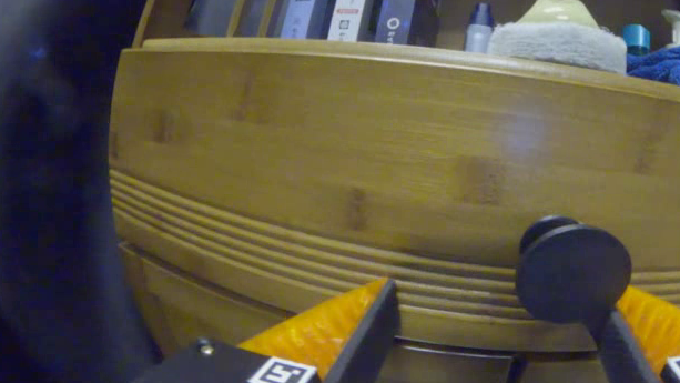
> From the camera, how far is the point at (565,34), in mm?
about 120 mm
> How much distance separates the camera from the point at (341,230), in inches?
about 5.9 in
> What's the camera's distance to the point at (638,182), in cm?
about 10.2 cm
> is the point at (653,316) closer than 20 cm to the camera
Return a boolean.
true
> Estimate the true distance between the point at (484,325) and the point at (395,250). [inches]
about 2.0 in
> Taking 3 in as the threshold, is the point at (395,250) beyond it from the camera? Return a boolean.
true
